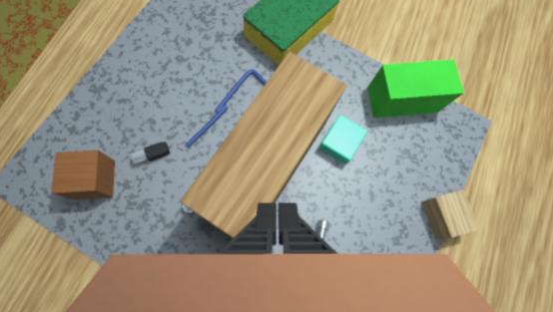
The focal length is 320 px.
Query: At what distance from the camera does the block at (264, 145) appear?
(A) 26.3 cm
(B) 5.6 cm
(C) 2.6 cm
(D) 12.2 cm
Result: (A)
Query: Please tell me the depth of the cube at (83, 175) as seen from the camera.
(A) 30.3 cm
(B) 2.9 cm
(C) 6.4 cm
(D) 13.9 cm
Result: (A)
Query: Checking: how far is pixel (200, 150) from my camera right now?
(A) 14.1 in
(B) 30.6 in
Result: (A)
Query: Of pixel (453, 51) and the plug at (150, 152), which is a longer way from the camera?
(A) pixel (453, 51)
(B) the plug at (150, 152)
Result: (A)
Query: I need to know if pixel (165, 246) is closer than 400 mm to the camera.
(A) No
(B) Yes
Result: (B)
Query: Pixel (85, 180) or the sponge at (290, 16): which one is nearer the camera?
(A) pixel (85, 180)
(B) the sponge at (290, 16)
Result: (A)
